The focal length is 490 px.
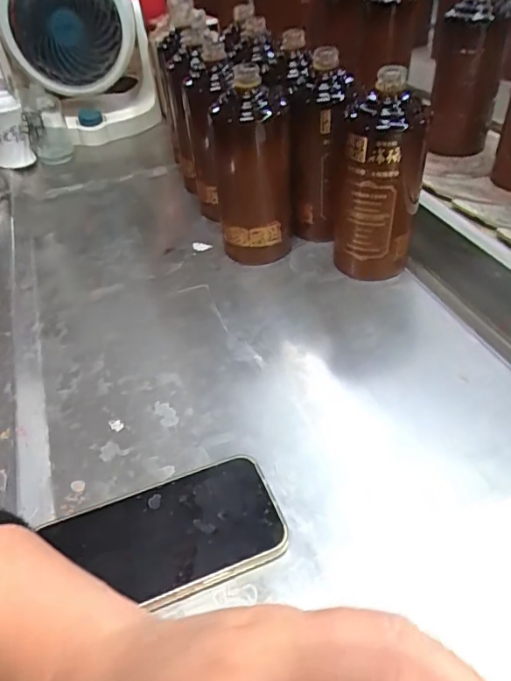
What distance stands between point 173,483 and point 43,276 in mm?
309

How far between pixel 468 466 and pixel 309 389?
13.5cm

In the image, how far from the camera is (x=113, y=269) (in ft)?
1.848

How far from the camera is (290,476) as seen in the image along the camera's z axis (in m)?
0.355

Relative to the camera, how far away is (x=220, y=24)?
85.6cm

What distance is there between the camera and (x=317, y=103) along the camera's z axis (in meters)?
0.500

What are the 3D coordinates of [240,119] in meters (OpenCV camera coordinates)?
(-0.014, -0.207, 0.459)

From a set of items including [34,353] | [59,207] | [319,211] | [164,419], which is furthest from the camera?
[59,207]

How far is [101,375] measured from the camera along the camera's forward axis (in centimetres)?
43.5

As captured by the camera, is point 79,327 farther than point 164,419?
Yes

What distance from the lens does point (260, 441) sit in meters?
0.377

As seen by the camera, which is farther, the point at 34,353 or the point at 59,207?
the point at 59,207

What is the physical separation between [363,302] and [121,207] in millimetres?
371

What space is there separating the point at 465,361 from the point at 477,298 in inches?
4.27

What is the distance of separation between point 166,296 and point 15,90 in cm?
41.4

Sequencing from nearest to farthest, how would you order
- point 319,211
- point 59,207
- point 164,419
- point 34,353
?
point 164,419
point 34,353
point 319,211
point 59,207

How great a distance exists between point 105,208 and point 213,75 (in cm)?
24.9

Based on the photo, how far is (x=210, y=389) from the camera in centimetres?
41.9

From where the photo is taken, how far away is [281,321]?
1.590ft

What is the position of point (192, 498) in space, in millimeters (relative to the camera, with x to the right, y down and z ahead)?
(-42, 106, 328)

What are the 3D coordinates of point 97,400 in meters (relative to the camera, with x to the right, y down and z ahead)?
(-0.134, 0.051, 0.416)

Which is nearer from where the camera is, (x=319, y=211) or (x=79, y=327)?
(x=79, y=327)

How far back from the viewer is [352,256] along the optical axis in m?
0.514
